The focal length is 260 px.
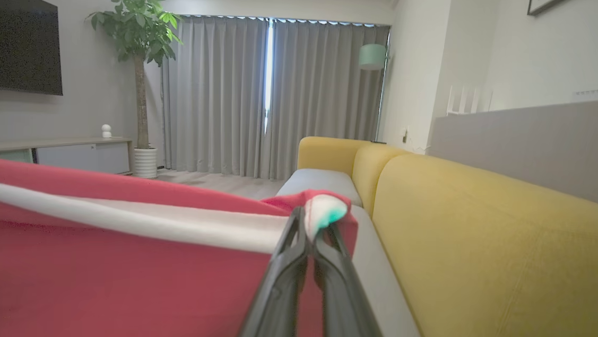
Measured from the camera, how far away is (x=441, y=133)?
1459mm

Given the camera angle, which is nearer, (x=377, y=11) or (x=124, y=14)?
(x=124, y=14)

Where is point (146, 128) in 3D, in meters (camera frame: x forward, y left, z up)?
(3.100, 1.752, 0.449)

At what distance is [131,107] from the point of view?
3204mm

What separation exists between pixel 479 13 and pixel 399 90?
1020mm

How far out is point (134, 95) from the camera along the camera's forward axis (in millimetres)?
3236

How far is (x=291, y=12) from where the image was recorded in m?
3.387

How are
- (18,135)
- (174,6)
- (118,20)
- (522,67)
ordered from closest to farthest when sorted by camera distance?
(522,67) → (18,135) → (118,20) → (174,6)

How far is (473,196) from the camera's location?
564 millimetres

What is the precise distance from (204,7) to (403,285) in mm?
3935

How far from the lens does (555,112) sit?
69.2cm

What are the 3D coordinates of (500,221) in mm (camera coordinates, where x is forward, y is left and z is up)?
(443, -360, -95)

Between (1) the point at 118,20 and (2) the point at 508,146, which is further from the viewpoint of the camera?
(1) the point at 118,20

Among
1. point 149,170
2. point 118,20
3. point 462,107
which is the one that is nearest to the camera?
point 462,107

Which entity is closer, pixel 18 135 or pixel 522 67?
pixel 522 67

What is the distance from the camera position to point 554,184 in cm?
65.8

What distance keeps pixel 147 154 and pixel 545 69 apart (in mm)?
3390

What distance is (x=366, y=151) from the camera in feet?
6.805

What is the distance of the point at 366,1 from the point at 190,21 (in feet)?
7.379

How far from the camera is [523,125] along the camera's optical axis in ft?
2.666

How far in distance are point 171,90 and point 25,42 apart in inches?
69.10

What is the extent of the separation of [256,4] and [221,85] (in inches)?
42.62

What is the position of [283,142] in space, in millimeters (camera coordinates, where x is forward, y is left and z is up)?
(3637, 207, 353)
